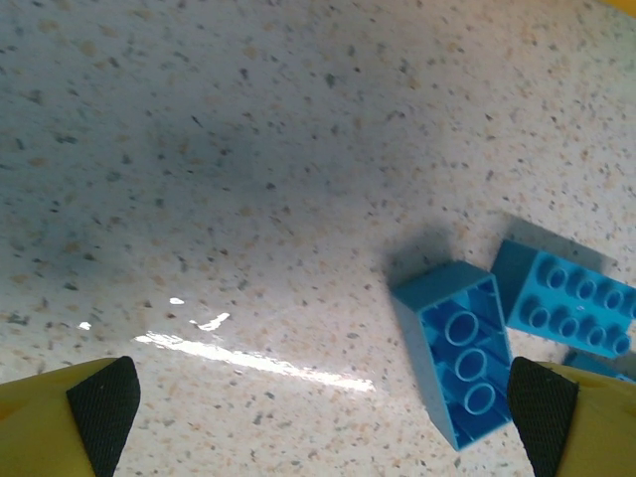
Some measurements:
**In this picture, how far from the camera is the upside-down blue lego at pixel [462, 352]?
(a) 137 mm
(b) 210 mm
(c) 90 mm
(d) 59 mm**
a

**Please report the distance between the lens and the spot at [356, 68].
(a) 28 mm
(b) 128 mm
(c) 60 mm**
b

**Determine the distance from the spot at [356, 68] to the upside-down blue lego at pixel [462, 352].
(a) 105 mm
(b) 71 mm**
a

**Estimate how far from the lens the spot at [223, 127] is.
(a) 77 mm
(b) 121 mm**
b

**What's the z-distance of the spot at [363, 365] from the camera?
(a) 604 mm
(b) 153 mm
(c) 1201 mm
(d) 304 mm**
b

**How far off is the spot at [261, 83] from whoever took this picture?
(a) 78 mm
(b) 121 mm**
b

